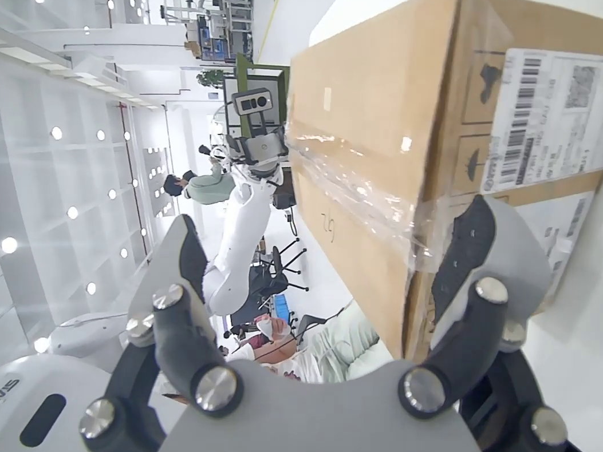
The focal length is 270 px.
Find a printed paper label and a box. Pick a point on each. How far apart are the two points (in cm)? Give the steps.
Printed paper label: pixel (560, 106), depth ≈ 14.2 cm
Box: pixel (464, 91), depth ≈ 11.9 cm
Difference across the image ≈ 6.8 cm
Depth difference = 14.2 − 11.9 = 2.3 cm
Total distance = √(difference across the image² + depth difference²) = √(6.8² + 2.3²) = 7.2 cm
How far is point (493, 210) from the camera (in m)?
0.086
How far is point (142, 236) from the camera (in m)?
6.521
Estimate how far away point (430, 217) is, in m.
0.144
